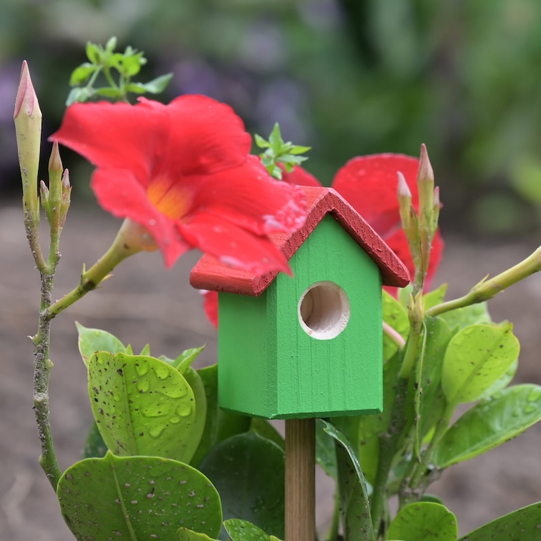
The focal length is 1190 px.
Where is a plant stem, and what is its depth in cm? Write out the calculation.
Position in the image: (388, 454)
Edges: (376, 534), (403, 379)
Size in the image = sqrt((403 - 376)^2 + (534 - 379)^2) = 157 px
True size: about 5.5 cm
Distance = focal length * true size / size in the image = 1190 * 5.5 / 157 = 41.7 cm
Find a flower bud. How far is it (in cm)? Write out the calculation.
Position in the image: (28, 141)
Edges: (24, 60), (33, 223)
Size in the image = sqrt((33 - 24)^2 + (223 - 60)^2) = 163 px
True size: about 4.8 cm
Distance = focal length * true size / size in the image = 1190 * 4.8 / 163 = 35.0 cm
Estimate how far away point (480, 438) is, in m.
0.43
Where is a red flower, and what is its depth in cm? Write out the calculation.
Position in the image: (184, 177)
Edges: (68, 110), (293, 230)
Size in the image = sqrt((293 - 68)^2 + (230 - 110)^2) = 255 px
True size: about 7.3 cm
Distance = focal length * true size / size in the image = 1190 * 7.3 / 255 = 34.1 cm
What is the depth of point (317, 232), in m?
0.38
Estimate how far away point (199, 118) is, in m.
0.35
